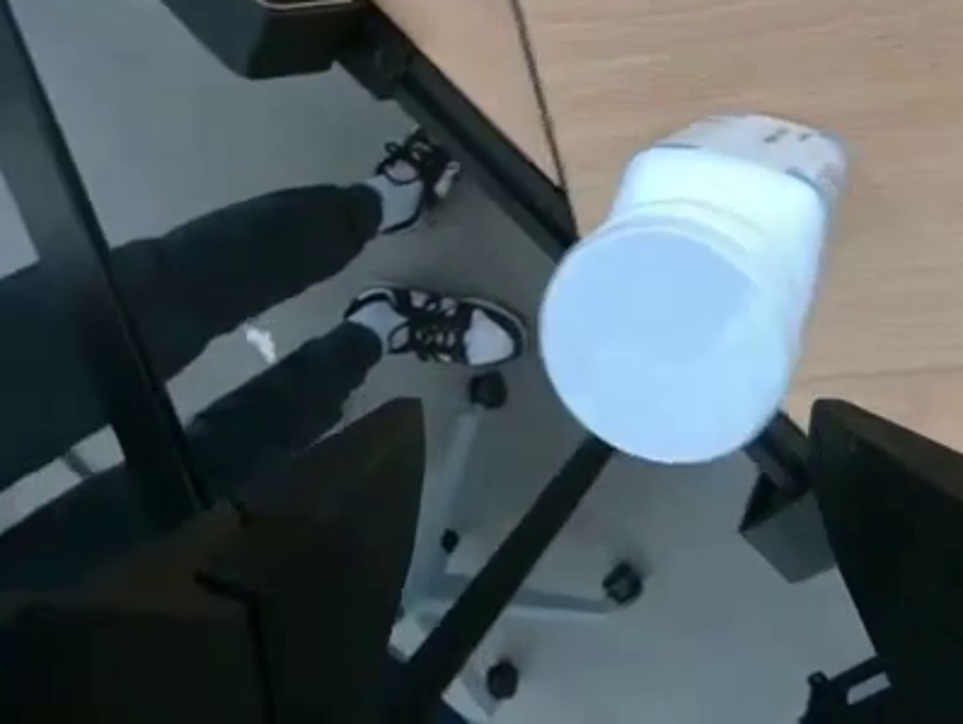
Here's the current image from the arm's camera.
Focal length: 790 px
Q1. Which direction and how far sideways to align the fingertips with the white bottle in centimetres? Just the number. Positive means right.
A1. 0.8

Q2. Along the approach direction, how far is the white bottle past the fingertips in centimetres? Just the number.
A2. 0.9

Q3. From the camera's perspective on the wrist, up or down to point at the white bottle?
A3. up

